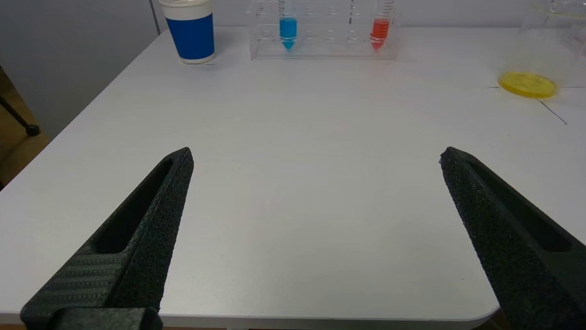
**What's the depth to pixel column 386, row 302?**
21.6 centimetres

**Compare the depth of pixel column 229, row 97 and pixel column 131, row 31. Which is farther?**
Pixel column 131, row 31

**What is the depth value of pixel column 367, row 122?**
38.2 centimetres

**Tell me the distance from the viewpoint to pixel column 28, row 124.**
159.3 centimetres

